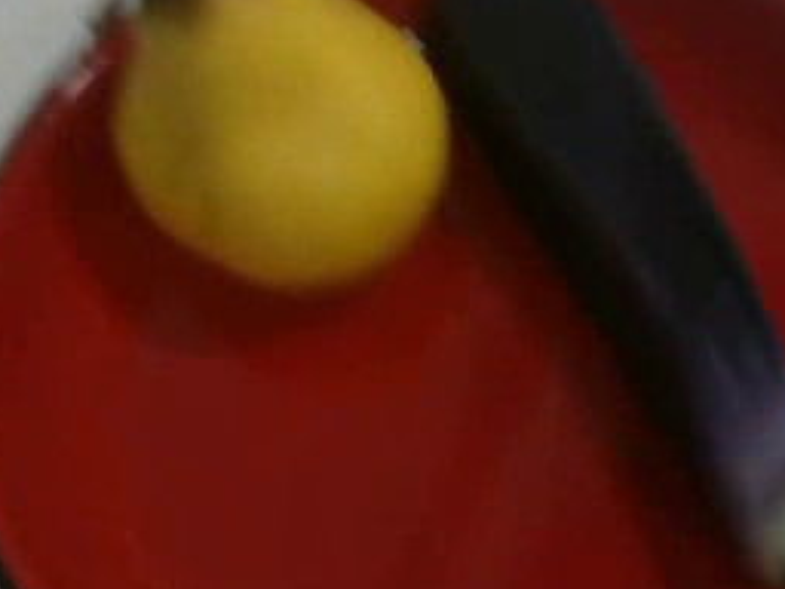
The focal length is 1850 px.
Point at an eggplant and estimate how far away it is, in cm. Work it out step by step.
Location: (547, 84)
Endpoints: (605, 329), (737, 245)
Apparent size = √((737 − 605)² + (329 − 245)²) = 156 px
Physical size ≈ 3.8 cm
Distance = focal length × physical size / apparent size = 1850 × 3.8 / 156 = 45.1 cm
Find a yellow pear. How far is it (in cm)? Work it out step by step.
Location: (280, 118)
Endpoints: (137, 23), (416, 229)
Apparent size = √((416 − 137)² + (229 − 23)²) = 347 px
Physical size ≈ 7.6 cm
Distance = focal length × physical size / apparent size = 1850 × 7.6 / 347 = 40.5 cm
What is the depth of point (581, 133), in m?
0.440
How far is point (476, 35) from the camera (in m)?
0.457
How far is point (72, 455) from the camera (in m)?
0.428
